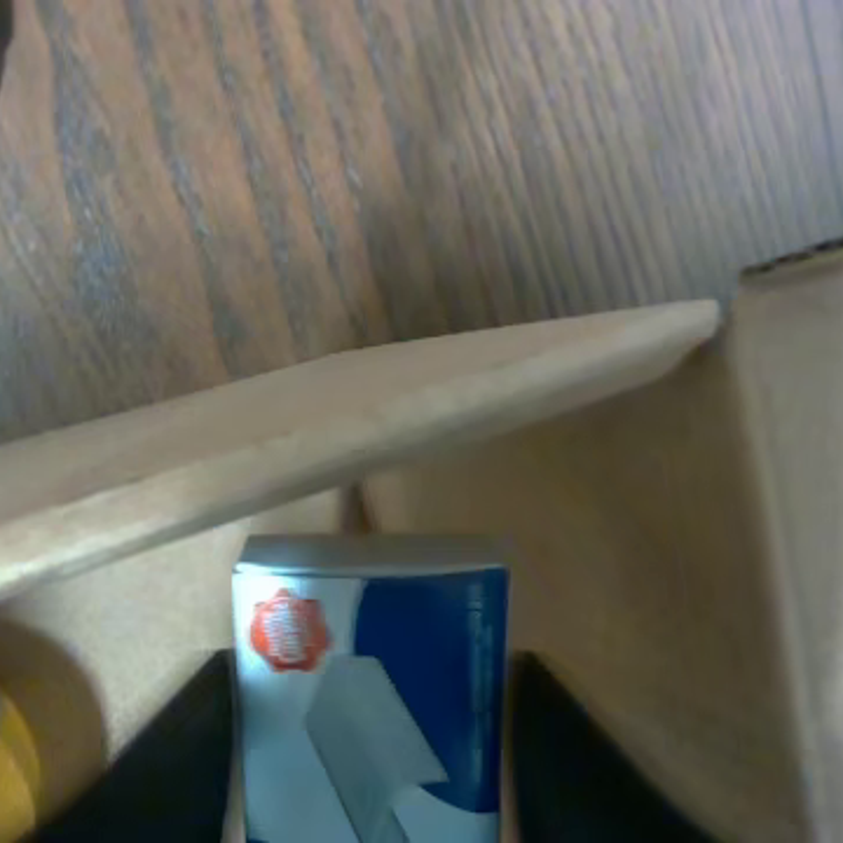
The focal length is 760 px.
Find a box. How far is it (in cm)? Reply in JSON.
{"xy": [371, 612], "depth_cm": 7.9}
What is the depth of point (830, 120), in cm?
20.5
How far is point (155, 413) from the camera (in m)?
0.124
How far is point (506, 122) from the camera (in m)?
0.167
